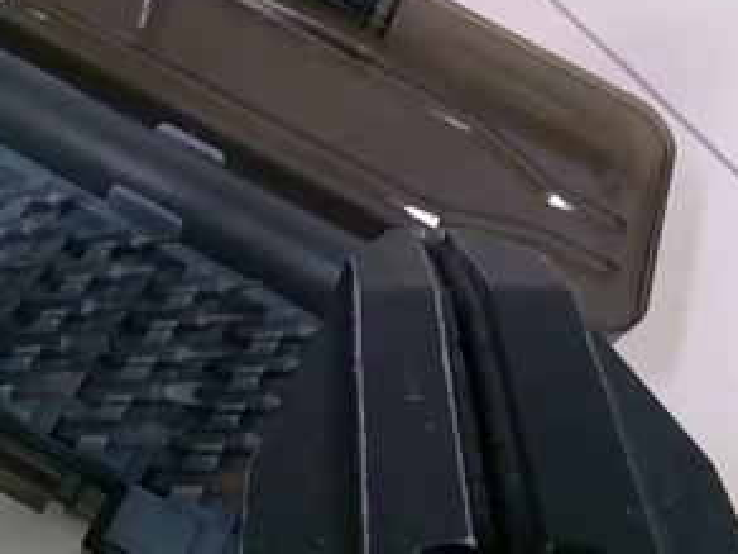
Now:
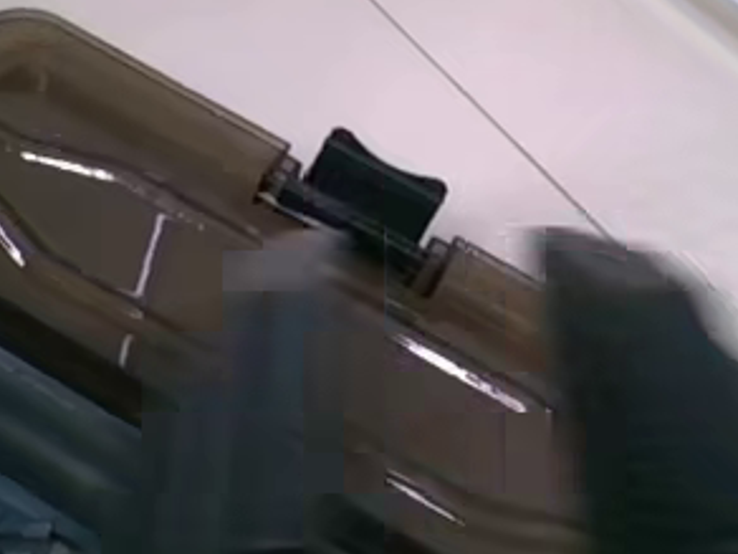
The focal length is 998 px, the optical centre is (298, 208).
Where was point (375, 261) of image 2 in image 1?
[333, 5]
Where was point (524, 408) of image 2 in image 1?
[468, 128]
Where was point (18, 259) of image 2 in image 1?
out of view
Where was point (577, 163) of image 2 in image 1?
out of view
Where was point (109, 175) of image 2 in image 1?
out of view
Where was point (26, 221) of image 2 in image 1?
out of view
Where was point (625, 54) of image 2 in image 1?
out of view
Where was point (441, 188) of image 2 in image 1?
out of view
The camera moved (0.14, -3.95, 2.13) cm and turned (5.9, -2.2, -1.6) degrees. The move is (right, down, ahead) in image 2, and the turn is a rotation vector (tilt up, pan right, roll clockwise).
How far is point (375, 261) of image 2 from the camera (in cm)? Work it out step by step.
In image 1: (333, 5)
Lens distortion: small
Corrected for the turn = (333, 5) rotated by (-5.9, 2.2, 1.6) degrees = (375, 111)
Disparity in y = 111 - 261 = -150 px
Pixels from centre = 111 - 208 = -97 px
Depth = (focal length * move down - pixels from centre * move ahead) / disparity = (998 * (-3.95) - (-97) * 2.13) / (-150) = (-3942.1 - (-206.61)) / (-150) = -3735.49 / (-150) = 24.9 cm
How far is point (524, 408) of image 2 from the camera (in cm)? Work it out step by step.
In image 1: (468, 128)
Lens distortion: small
Corrected for the turn = (468, 128) rotated by (-5.9, 2.2, 1.6) degrees = (508, 236)
Disparity in y = 236 - 408 = -172 px
Pixels from centre = 236 - 208 = 28 px
Depth = (focal length * move down - pixels from centre * move ahead) / disparity = (998 * (-3.95) - 28 * 2.13) / (-172) = (-3942.1 - 59.64) / (-172) = -4001.74 / (-172) = 23.3 cm
